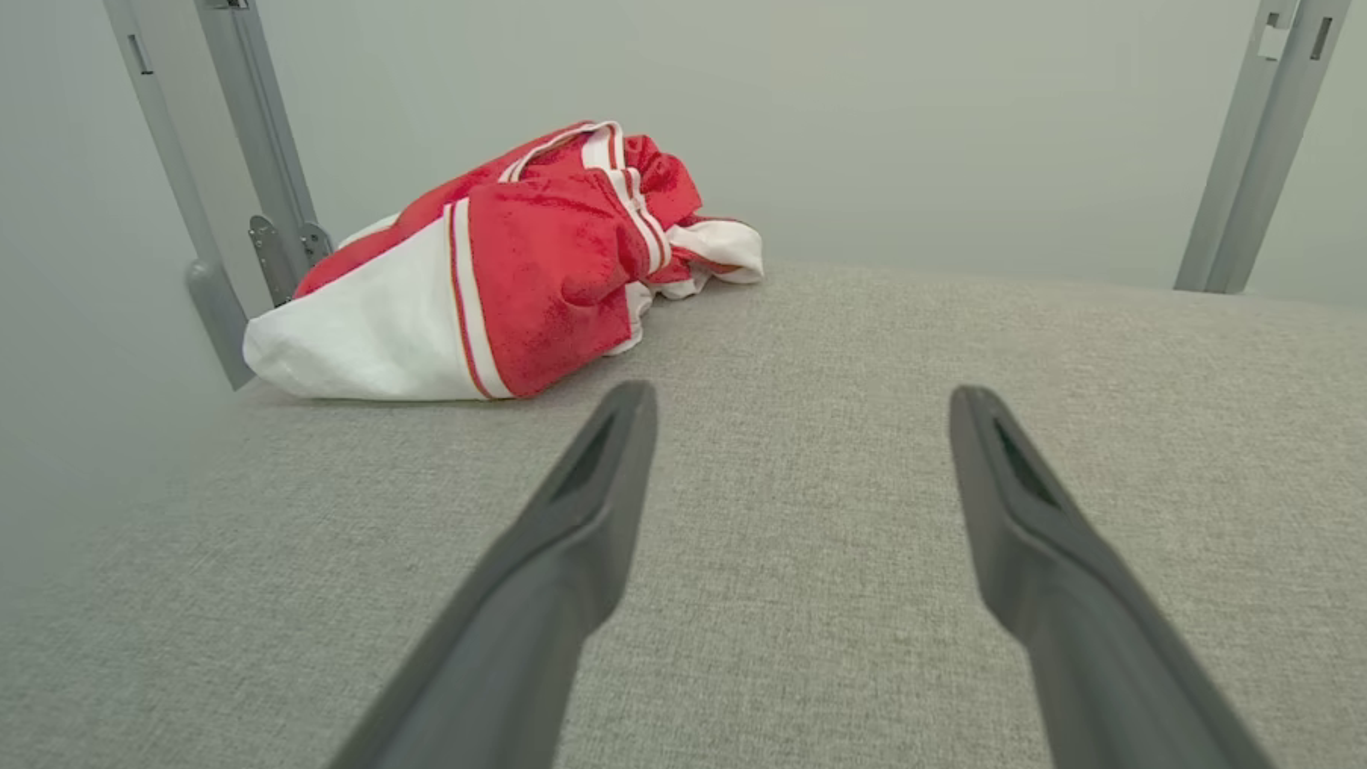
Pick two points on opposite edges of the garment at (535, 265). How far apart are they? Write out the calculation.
Real span ≈ 23.1 cm
Edge pixels: (285, 389), (694, 187)
Span in pixels = √((694 − 285)² + (389 − 187)²) = 456 px
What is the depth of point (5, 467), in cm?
56.6
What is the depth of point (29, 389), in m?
0.579
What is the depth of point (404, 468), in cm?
29.6
